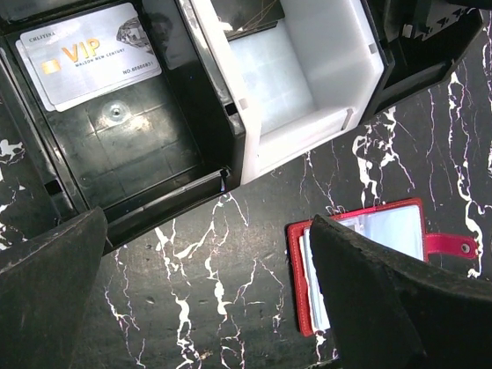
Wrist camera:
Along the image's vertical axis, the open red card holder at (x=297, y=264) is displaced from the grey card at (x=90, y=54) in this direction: down.
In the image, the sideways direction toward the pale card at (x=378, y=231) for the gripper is right.
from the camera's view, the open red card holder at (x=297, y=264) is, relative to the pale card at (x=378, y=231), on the left.
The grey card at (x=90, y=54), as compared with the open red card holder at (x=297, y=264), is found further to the left in the image.
